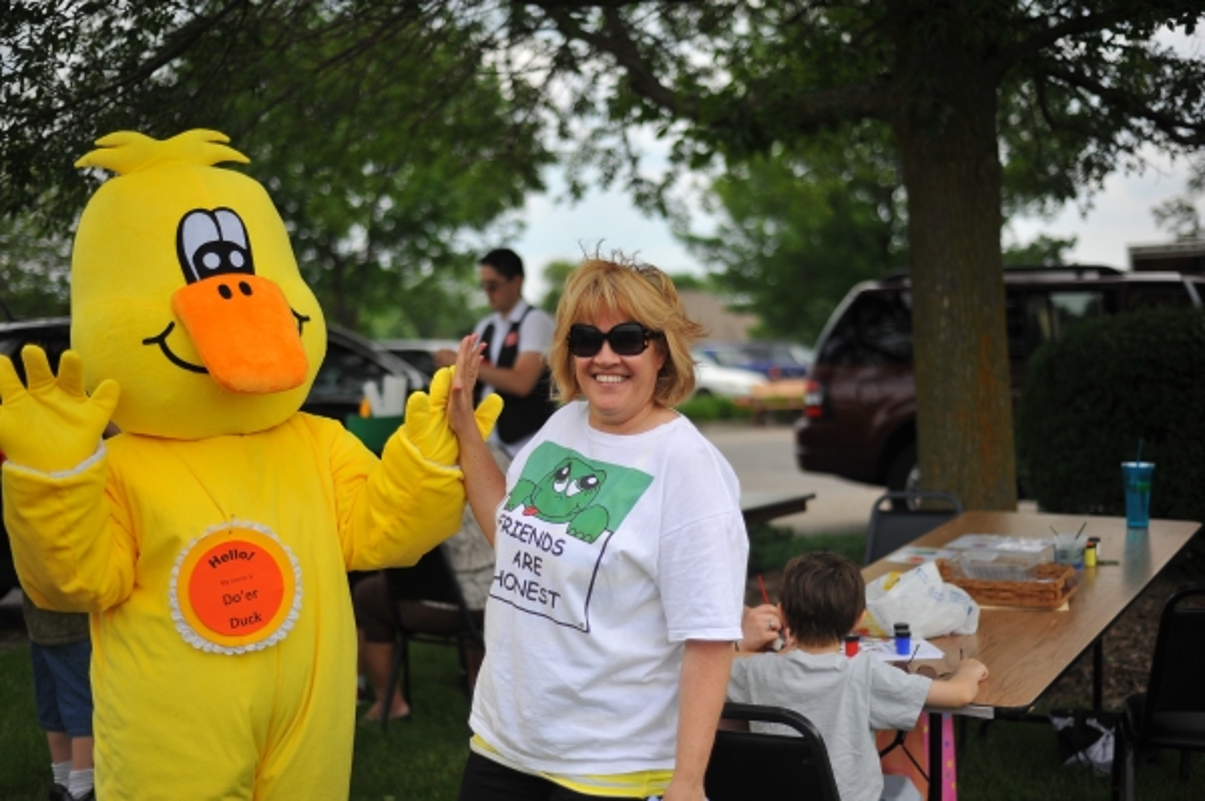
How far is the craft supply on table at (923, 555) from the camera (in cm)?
487.5
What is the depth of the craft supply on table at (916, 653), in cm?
360.7
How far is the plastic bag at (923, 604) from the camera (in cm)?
384.8
